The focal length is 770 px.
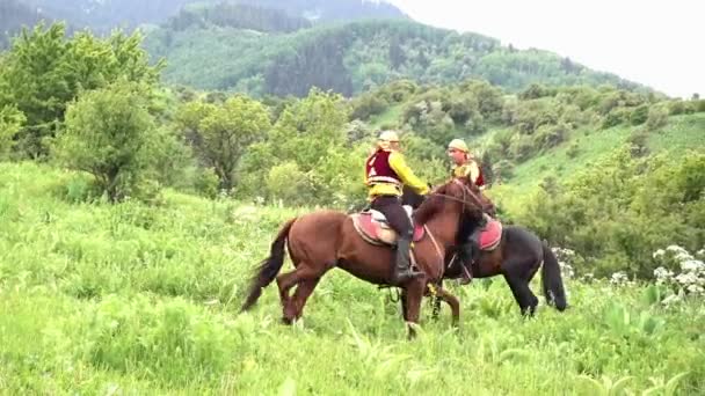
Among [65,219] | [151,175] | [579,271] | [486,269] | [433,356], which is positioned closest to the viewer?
[433,356]

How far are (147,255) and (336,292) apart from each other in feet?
10.3

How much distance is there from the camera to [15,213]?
49.3 ft

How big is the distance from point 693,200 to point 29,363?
54.5 m

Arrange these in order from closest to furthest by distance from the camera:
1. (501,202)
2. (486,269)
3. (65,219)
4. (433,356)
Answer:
(433,356), (486,269), (65,219), (501,202)

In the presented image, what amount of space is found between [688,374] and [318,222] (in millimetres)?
5016

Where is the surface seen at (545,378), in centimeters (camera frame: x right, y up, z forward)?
(194, -181, 768)

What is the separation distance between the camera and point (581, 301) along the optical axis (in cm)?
1392

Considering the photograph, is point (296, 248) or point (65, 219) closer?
point (296, 248)

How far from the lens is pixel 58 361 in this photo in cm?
541

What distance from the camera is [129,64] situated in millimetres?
44406

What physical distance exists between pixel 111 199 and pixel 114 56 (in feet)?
78.1

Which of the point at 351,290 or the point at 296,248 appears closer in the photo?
the point at 296,248

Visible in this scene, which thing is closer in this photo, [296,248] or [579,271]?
[296,248]

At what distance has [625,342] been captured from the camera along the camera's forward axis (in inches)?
372

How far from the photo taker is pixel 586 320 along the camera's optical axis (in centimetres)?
1076

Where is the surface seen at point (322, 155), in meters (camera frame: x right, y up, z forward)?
(-3.05, 4.37, 79.06)

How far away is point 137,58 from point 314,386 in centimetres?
4271

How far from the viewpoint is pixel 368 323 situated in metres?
10.6

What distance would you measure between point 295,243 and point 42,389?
235 inches

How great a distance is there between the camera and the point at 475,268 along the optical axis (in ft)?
41.0

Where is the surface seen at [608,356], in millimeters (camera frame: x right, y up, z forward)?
(3012, -1864, 9023)

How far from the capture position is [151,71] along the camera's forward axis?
4631 centimetres
